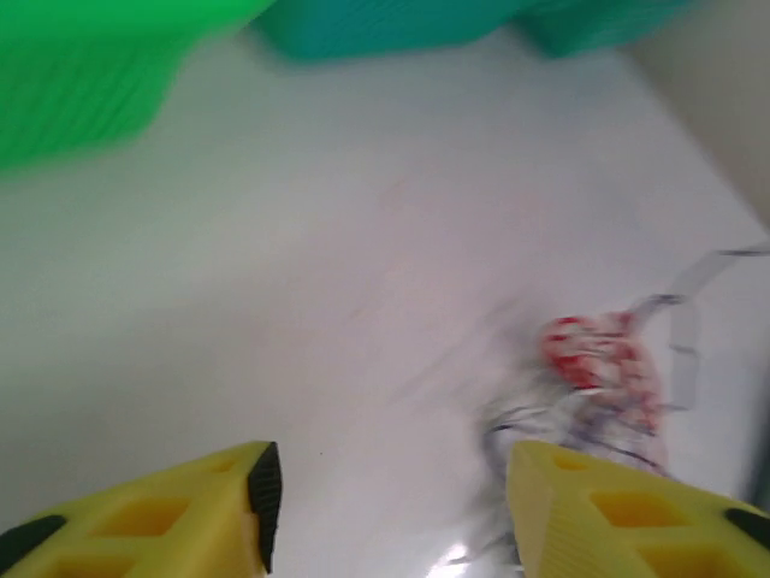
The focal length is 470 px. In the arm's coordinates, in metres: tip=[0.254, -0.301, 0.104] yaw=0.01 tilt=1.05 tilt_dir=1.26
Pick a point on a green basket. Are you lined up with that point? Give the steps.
Green basket: at (89, 66)
Where the gripper would land if lowered vertically: (269, 506)
Gap right in the image ≈ -0.082 m
Gap up in the image ≈ 0.102 m
Image right, in the arm's axes = (cos(yaw), sin(yaw)) = (cos(0.01), sin(0.01)) = (1.000, 0.010)
Image up, in the arm's axes = (-sin(yaw), cos(yaw)) = (-0.010, 1.000)
Move = gap right × image right + gap up × image up = -0.082 × (1.000, 0.010) + 0.102 × (-0.010, 1.000) = (-0.083, 0.101) m
Goal = tip + move = (0.254, -0.301) + (-0.083, 0.101) = (0.171, -0.200) m
Length of the move = √((-0.083)² + 0.101²) = 0.131 m
Lined up (within 0.02 m)? 0.131 ≥ 0.02, so no
